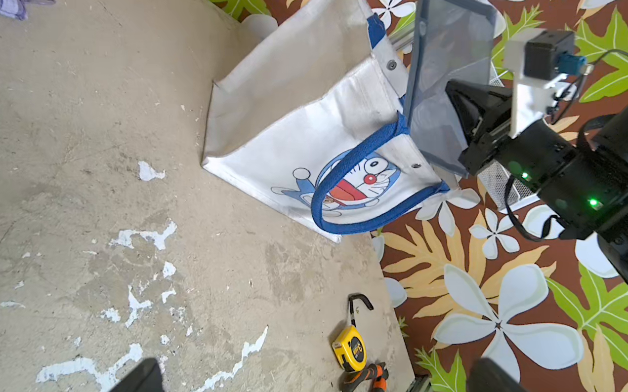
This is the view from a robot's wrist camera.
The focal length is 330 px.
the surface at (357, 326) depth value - 584 millimetres
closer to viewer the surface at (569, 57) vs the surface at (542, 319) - the surface at (569, 57)
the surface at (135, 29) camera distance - 402 millimetres
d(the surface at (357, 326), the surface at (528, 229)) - 397 millimetres
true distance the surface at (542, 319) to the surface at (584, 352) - 78 millimetres
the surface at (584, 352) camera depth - 609 millimetres
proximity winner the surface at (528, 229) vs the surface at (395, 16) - the surface at (528, 229)
